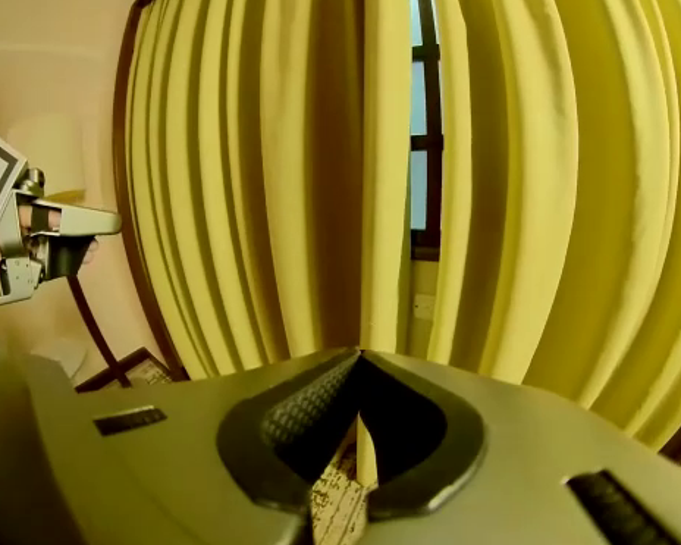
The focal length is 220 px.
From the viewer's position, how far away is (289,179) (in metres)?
0.417

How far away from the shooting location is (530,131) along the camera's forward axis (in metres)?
0.247

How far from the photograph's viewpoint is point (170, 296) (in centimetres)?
86.2

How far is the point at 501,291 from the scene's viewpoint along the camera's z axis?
378 mm

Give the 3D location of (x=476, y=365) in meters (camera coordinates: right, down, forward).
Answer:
(0.326, 0.239, 0.480)

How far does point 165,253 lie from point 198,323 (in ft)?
1.044

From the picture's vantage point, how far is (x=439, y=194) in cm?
52.1

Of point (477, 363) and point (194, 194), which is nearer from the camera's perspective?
point (477, 363)

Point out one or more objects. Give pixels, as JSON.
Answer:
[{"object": "window", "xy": [421, 107]}, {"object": "curtains", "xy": [578, 150]}]

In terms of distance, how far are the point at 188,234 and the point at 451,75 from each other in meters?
0.842

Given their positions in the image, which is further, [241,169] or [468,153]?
[241,169]

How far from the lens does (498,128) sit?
29.2cm

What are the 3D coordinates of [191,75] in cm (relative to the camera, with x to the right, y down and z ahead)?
(-49.8, -59.4, 46.6)

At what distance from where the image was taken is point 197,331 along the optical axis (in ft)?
2.877

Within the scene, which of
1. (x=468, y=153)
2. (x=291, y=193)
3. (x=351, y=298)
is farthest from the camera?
(x=351, y=298)

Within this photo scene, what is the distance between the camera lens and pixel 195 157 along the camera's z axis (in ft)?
1.849

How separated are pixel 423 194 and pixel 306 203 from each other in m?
0.319
